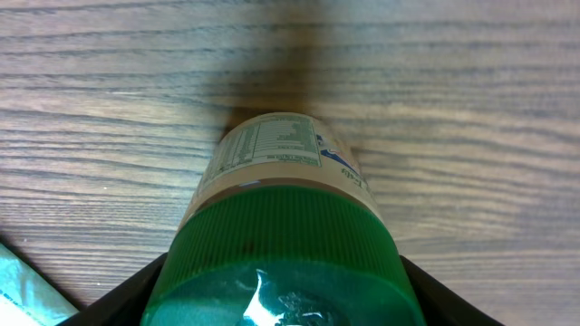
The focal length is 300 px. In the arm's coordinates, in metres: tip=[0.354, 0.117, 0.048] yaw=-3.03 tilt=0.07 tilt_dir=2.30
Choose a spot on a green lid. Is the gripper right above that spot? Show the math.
Green lid: pixel (283, 257)
Where the gripper would land: (283, 182)
Offset right in the picture: about -0.001 m
Offset up in the picture: about 0.027 m (as if seen from straight overhead; perspective puts the point's pixel below the landing spot)
Picture right, in the arm's axes = (cos(yaw), sin(yaw)) = (cos(-3.03), sin(-3.03)) = (-0.994, -0.111)
Picture up, in the arm's axes = (-sin(yaw), cos(yaw)) = (0.111, -0.994)
Move = offset right * picture right + offset up * picture up = -0.001 * (-0.994, -0.111) + 0.027 * (0.111, -0.994) = (0.004, -0.027) m
New position = tip + move = (0.354, 0.117) + (0.004, -0.027) = (0.358, 0.090) m
Distance to move = sqrt(0.004^2 + (-0.027)^2) = 0.027 m
Lined up (within 0.02 m)? 0.027 >= 0.02, so no
